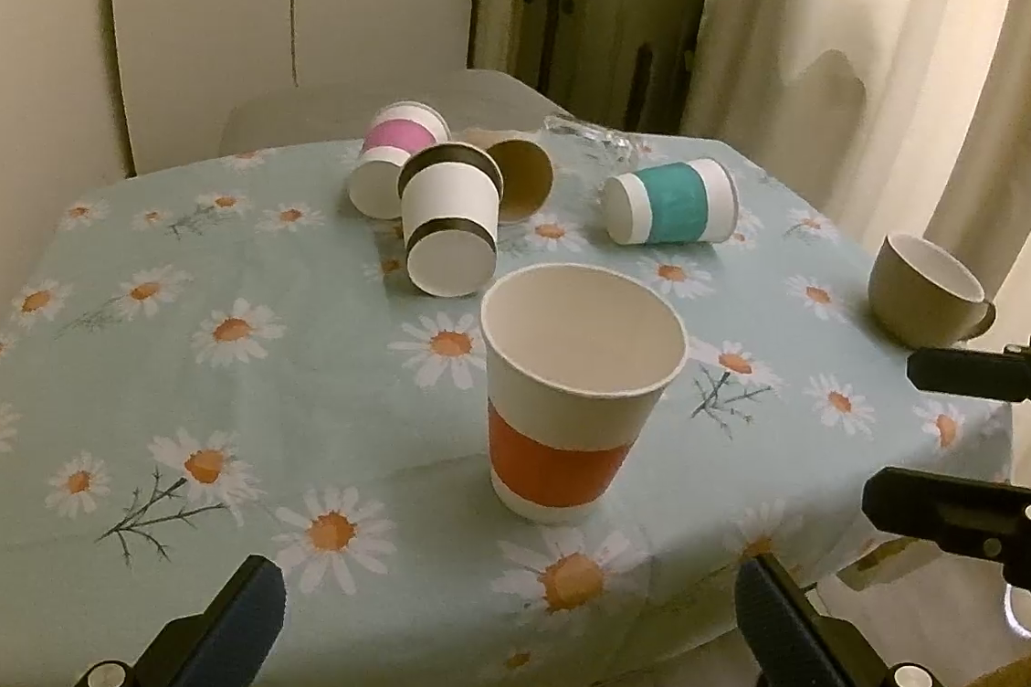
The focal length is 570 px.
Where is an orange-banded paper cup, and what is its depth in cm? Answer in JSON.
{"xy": [570, 395], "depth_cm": 16.9}
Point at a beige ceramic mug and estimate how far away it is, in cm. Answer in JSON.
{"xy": [930, 290], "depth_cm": 32.7}
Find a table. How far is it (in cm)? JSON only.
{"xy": [81, 359], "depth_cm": 27.3}
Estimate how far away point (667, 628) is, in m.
0.275
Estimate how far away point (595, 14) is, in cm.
96.6
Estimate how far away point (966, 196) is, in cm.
61.9
